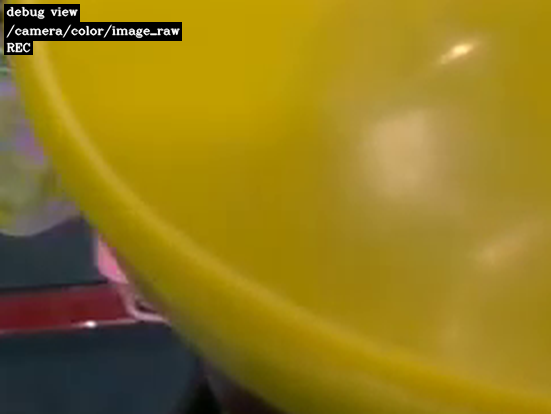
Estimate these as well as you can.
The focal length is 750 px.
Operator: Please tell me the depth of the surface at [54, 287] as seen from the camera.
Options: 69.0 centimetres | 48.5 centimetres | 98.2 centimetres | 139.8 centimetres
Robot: 69.0 centimetres
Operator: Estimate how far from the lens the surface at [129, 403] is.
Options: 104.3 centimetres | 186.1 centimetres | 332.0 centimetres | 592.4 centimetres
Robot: 104.3 centimetres
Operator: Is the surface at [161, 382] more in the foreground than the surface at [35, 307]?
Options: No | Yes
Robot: No
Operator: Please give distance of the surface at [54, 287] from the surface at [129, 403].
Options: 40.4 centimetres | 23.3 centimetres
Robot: 40.4 centimetres
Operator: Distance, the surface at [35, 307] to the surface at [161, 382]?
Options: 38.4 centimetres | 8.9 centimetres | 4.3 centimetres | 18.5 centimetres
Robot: 38.4 centimetres
